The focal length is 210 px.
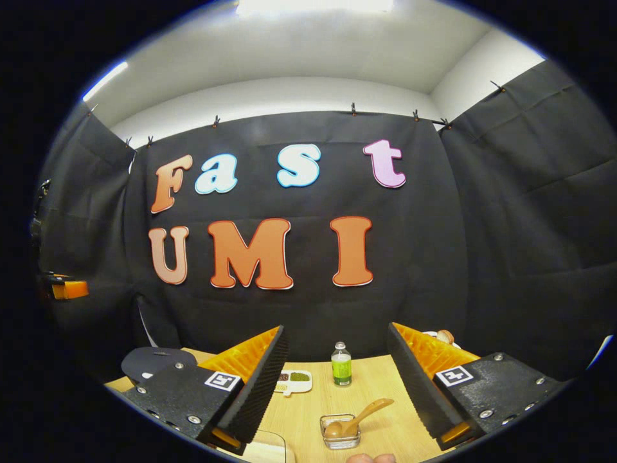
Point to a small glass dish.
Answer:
[340,436]

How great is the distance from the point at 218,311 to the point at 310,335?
1.365 ft

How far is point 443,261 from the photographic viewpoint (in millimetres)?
748

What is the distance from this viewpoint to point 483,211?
65.5cm

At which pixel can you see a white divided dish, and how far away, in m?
(293, 381), 0.529 m

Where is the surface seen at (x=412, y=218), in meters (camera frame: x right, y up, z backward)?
(0.445, 0.064, -0.800)

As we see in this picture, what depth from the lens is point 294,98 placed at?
1029mm

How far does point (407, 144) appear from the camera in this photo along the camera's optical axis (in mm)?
871

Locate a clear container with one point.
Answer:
[264,450]

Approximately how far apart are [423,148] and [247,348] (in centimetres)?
114.1

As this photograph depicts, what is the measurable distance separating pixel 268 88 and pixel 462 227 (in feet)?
4.904

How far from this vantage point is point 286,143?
2.896ft

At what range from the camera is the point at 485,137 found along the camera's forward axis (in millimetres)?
611

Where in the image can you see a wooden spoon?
[364, 415]

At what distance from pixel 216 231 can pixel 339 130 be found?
0.774 metres

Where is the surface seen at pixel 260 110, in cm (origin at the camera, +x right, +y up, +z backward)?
(-31.1, 80.9, -100.3)

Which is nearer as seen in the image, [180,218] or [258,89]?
[180,218]

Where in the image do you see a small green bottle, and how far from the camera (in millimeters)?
[341, 364], 478 millimeters

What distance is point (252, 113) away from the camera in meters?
0.993

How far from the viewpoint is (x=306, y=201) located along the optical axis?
32.28 inches

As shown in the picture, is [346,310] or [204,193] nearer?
[346,310]
